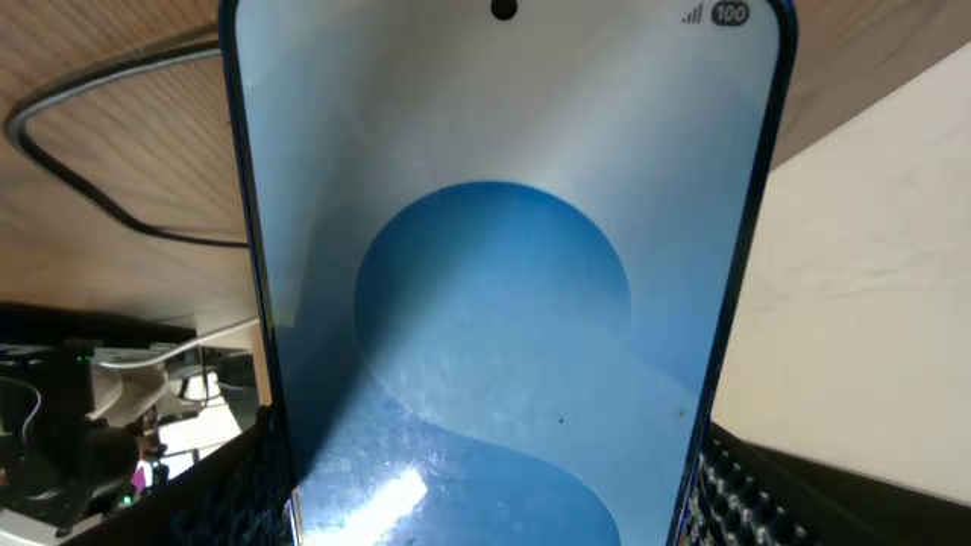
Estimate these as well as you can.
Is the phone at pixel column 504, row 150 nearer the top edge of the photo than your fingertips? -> Yes.
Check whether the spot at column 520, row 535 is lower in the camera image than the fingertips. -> Yes.
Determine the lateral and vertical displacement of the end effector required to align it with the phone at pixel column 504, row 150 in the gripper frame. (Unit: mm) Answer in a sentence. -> The gripper is lined up with the phone once it moves 3 millimetres to the right and 57 millimetres up.
